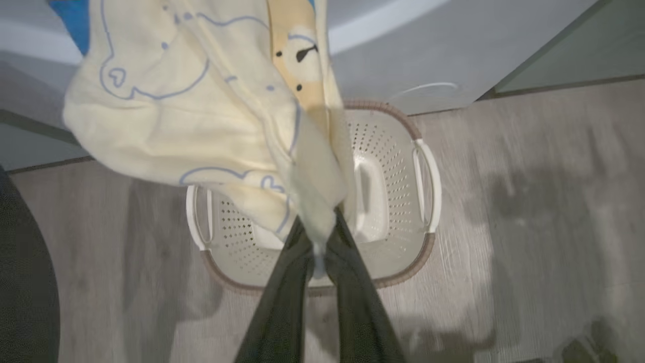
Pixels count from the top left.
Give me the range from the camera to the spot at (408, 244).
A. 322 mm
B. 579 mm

A. 322 mm

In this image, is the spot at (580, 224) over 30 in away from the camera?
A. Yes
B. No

B. No

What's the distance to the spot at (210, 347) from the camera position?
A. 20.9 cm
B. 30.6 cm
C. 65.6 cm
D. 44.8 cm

D. 44.8 cm

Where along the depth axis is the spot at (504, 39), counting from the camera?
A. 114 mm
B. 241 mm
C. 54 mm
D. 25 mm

B. 241 mm

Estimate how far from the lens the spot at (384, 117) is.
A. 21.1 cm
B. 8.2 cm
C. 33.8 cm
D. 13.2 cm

C. 33.8 cm

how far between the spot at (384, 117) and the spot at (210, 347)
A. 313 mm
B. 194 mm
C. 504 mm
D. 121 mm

C. 504 mm

